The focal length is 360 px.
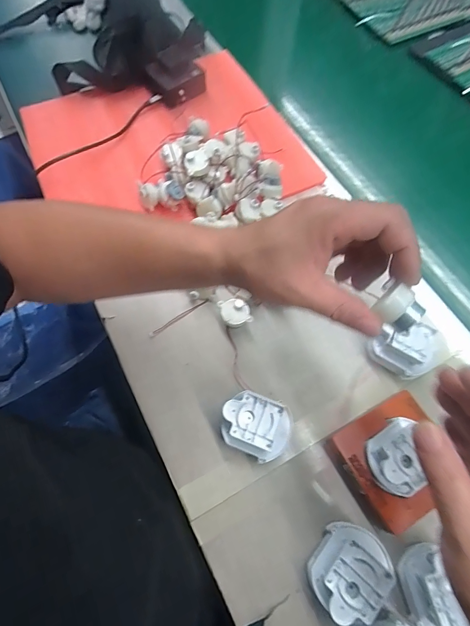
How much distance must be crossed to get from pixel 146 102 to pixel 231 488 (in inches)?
22.39

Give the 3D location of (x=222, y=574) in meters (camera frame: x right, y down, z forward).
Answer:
(-0.012, 0.241, 0.329)

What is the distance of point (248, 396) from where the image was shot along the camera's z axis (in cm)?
35.1

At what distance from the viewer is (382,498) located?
1.104 ft

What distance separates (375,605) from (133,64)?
29.13 inches

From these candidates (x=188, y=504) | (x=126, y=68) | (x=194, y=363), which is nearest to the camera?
(x=188, y=504)

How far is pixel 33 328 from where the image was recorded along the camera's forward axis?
0.64 metres

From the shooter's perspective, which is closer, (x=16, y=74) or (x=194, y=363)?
(x=194, y=363)

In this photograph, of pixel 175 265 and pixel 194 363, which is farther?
pixel 194 363

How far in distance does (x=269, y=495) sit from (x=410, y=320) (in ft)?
0.77

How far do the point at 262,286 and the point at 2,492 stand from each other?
0.698 feet

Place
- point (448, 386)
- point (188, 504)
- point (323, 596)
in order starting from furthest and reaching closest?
point (188, 504) → point (323, 596) → point (448, 386)

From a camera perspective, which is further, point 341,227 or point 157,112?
point 157,112

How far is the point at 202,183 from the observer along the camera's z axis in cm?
48.0

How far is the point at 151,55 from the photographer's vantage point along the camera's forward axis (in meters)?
0.57

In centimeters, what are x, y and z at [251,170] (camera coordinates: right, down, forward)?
(2.3, -19.4, 48.6)

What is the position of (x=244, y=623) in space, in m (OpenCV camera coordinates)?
(0.008, 0.273, 0.313)

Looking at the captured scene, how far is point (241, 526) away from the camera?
0.35m

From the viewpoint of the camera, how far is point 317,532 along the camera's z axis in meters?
0.35

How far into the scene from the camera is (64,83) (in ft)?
1.93

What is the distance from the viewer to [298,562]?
1.099ft

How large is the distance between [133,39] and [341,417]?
64.2 centimetres

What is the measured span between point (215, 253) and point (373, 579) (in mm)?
292
